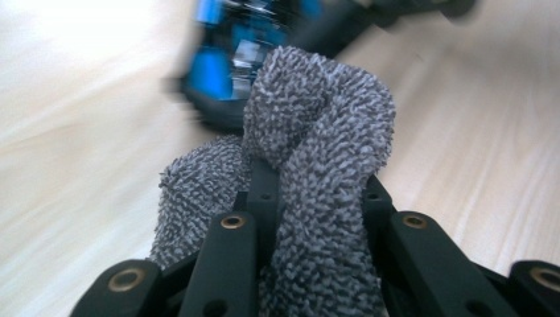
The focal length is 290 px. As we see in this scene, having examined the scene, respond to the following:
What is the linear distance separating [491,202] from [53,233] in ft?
0.67

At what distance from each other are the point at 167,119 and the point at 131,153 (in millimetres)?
23

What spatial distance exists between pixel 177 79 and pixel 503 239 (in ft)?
0.56

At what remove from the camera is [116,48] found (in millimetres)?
154

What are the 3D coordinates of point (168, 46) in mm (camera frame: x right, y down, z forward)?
(-62, -62, 159)

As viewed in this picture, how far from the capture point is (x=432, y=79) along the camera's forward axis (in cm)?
17.9

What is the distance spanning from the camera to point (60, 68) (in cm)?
14.3

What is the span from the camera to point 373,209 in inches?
2.79

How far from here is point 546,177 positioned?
161 millimetres

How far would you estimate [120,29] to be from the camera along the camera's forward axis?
0.16 metres

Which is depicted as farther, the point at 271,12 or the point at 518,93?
the point at 518,93

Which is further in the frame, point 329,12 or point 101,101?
point 101,101

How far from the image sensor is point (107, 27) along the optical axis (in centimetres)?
15.9

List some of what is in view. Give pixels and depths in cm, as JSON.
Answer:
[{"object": "bunched grey fuzzy cloth", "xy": [317, 139], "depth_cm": 7.6}]

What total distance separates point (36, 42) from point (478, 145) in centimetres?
24.7

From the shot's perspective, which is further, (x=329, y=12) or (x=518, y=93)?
(x=518, y=93)

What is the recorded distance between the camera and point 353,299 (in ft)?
0.21

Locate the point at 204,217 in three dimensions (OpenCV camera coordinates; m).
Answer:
(-0.023, 0.018, 0.087)
